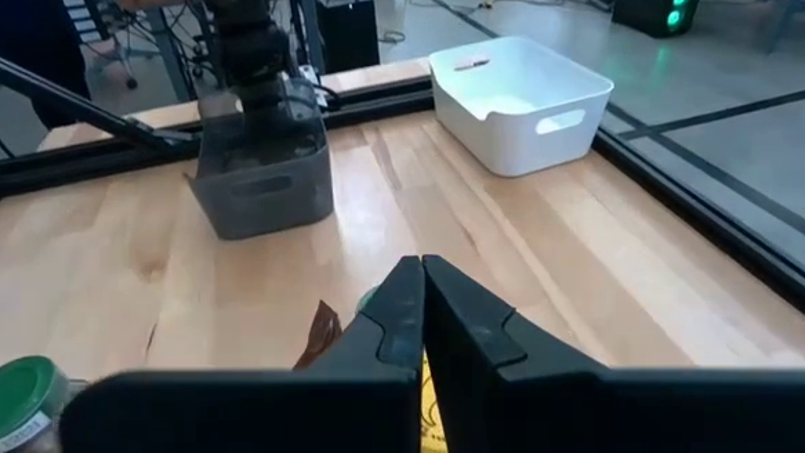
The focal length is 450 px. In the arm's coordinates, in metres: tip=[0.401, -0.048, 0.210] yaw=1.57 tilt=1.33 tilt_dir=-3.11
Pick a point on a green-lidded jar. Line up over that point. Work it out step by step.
Green-lidded jar: at (3, 420)
Spot straight below the gripper: below the image
Gap right in the image ≈ -0.191 m
Gap up in the image ≈ 0.033 m
Image right, in the arm's axes = (cos(yaw), sin(yaw)) = (cos(1.57), sin(1.57)) = (0.001, 1.000)
Image up, in the arm's axes = (-sin(yaw), cos(yaw)) = (-1.000, 0.001)
Move = gap right · image right + gap up · image up = -0.191 · (0.001, 1.000) + 0.033 · (-1.000, 0.001) = (-0.033, -0.191) m
New position = tip + move = (0.401, -0.048) + (-0.033, -0.191) = (0.368, -0.239) m
Length of the move = √((-0.033)² + (-0.191)²) = 0.194 m
Already lined up (within 0.02 m)? 0.194 ≥ 0.02, so no
